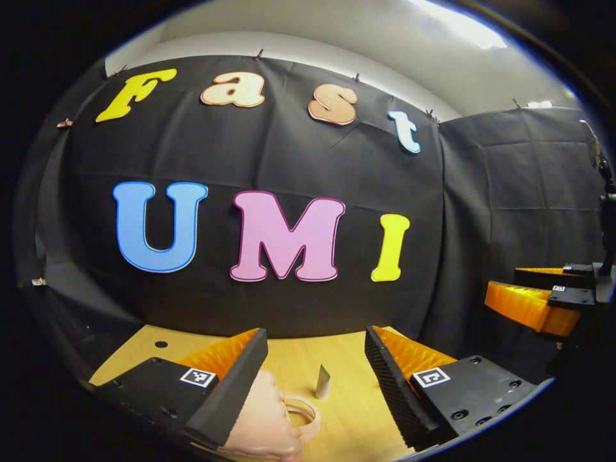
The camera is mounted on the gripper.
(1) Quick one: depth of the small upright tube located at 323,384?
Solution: It's 34.7 centimetres away.
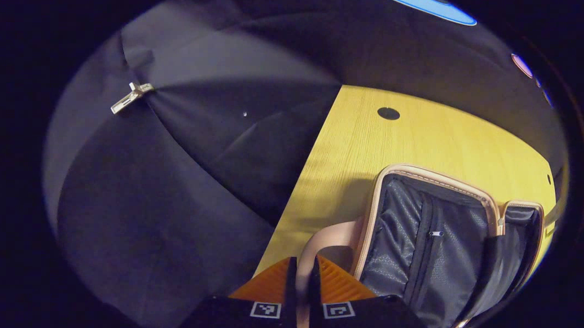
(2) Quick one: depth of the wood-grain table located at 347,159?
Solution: It's 32.4 centimetres away.
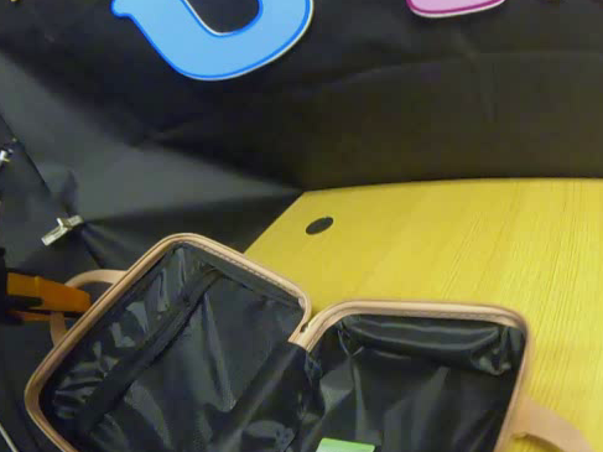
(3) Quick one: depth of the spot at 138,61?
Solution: It's 62.6 centimetres away.
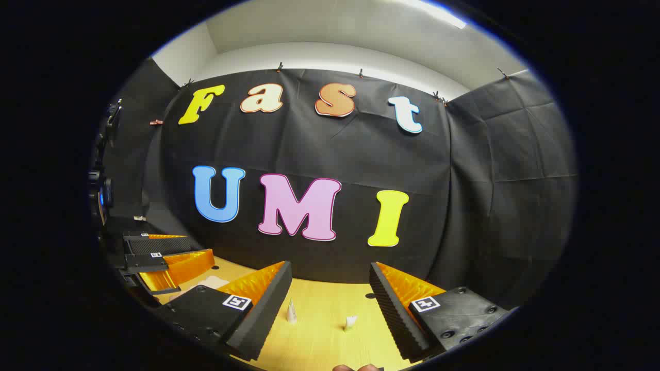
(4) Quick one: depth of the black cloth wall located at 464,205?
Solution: It's 68.5 centimetres away.
